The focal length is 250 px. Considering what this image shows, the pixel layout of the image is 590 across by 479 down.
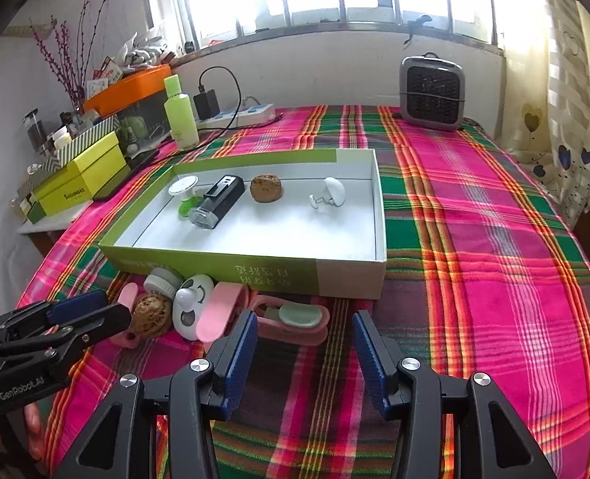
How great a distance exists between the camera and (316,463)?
83mm

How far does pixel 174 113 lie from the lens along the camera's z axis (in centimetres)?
38.7

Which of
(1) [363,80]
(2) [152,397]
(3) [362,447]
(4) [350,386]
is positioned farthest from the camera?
(1) [363,80]

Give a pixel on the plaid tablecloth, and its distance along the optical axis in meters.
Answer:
[487,225], 0.177 meters

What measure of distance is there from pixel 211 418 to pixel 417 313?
0.127 metres

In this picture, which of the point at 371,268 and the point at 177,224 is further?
the point at 177,224

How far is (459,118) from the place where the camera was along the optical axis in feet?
1.082

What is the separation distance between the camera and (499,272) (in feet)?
0.464

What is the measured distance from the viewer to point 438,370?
0.106 m

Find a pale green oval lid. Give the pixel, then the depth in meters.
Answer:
[294, 317], 0.125 meters

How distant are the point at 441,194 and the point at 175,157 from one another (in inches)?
17.18

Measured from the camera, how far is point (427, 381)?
6.2 centimetres

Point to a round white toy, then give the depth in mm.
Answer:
[191, 306], 141 mm

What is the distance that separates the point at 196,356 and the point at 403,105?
0.463m

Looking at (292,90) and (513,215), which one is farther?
(292,90)

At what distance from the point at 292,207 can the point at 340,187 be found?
4.8 cm

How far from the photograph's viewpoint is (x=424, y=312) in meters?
0.135

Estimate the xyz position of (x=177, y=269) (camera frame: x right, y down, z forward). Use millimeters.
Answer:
(-86, 21, 167)

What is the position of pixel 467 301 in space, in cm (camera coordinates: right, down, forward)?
(11.4, 3.9, 13.3)

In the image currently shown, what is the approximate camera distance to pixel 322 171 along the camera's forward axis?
0.827ft

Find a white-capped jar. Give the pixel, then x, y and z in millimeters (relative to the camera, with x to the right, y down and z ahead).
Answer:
[162,281], at (-94, 28, 158)
